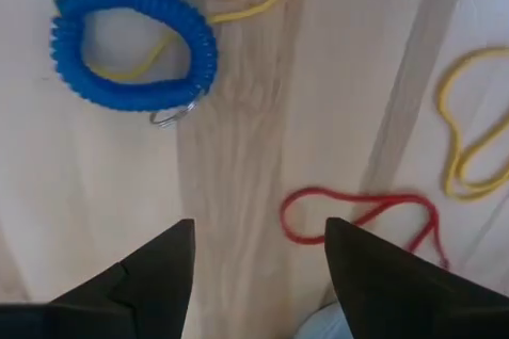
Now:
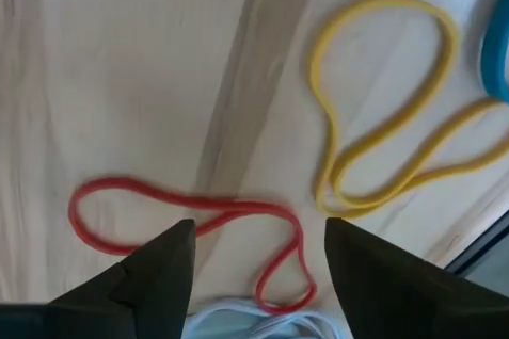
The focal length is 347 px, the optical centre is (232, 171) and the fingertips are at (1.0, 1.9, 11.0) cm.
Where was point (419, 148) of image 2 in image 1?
out of view
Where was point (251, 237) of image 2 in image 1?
[398, 222]
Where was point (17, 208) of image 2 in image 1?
[247, 221]
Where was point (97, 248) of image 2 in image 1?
[292, 241]
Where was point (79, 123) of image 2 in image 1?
[296, 155]
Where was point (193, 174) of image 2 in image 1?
[360, 179]
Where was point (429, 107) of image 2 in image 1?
out of view
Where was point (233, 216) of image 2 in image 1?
[387, 206]
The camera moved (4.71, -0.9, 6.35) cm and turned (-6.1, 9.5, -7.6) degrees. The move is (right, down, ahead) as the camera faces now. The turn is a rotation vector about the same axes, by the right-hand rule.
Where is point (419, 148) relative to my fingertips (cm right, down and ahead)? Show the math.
In image 1: out of view, so can't triangulate
Depth: about 12.3 cm
Right of the camera = (x - centre x) * depth / focal length = (419 - 232) * 12.3 / 347 = 6.6 cm
Down from the camera = (y - centre y) * depth / focal length = (148 - 171) * 12.3 / 347 = -0.8 cm
From the fingertips = (right, down, depth) - fingertips = (6.6, -0.8, 12.3) - (1.0, 1.9, 11.0) = (5.6, -2.7, 1.3) cm
If I closed now, would that point be between the fingertips? no
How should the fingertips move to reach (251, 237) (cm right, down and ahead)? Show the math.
In image 1: (398, 222)
Lens distortion: small
With the camera's turn undone = (398, 222) rotated by (6.1, -9.5, 7.6) degrees = (325, 199)
Parallax in x = 325 - 251 = 74 px
Pixels from centre = 325 - 232 = 93 px
Depth = (focal length * move right - pixels from centre * move ahead) / parallax = (347 * 4.71 - 93 * 6.35) / 74 = (1634.37 - 590.55) / 74 = 1043.82 / 74 = 14.1 cm
Right of the camera = (x - centre x) * depth / focal length = (251 - 232) * 14.1 / 347 = 0.8 cm
Down from the camera = (y - centre y) * depth / focal length = (237 - 171) * 14.1 / 347 = 2.7 cm
From the fingertips = (right, down, depth) - fingertips = (0.8, 2.7, 14.1) - (1.0, 1.9, 11.0) = (-0.2, 0.8, 3.1) cm
If I closed now, would that point be between the fingertips? no
